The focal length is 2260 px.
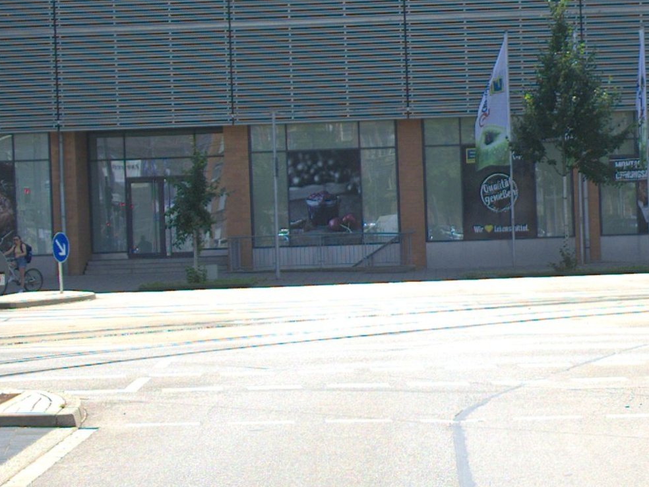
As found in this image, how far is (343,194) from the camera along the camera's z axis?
69810 millimetres

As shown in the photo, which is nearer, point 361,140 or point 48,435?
point 48,435

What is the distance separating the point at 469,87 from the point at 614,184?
5.35 metres

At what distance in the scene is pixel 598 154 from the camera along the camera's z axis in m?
60.9

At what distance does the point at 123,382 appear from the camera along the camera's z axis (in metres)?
20.3

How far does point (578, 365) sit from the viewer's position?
21.2 meters

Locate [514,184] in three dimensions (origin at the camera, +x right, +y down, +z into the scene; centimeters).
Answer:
(585, -181, 6934)

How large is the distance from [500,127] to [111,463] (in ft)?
177

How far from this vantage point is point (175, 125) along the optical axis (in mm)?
69433

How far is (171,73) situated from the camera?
228ft

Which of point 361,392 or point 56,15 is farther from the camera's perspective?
point 56,15

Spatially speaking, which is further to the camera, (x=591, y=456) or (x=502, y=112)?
(x=502, y=112)

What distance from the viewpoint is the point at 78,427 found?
16.1m

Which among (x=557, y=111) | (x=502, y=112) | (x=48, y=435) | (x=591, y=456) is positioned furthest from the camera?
(x=502, y=112)

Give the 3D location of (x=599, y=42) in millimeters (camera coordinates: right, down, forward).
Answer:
(8390, -6073, 68593)

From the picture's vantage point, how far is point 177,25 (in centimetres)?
6946

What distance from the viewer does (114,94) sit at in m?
69.7

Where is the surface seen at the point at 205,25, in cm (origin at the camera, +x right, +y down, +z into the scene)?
(-363, -663, 6944)

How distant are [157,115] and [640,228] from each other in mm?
15214

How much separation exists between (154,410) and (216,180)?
43.1 metres

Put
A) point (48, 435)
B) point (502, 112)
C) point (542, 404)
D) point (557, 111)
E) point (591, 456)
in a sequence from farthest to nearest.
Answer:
point (502, 112), point (557, 111), point (542, 404), point (48, 435), point (591, 456)

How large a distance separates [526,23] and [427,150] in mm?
4924

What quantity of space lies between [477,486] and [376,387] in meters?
6.56
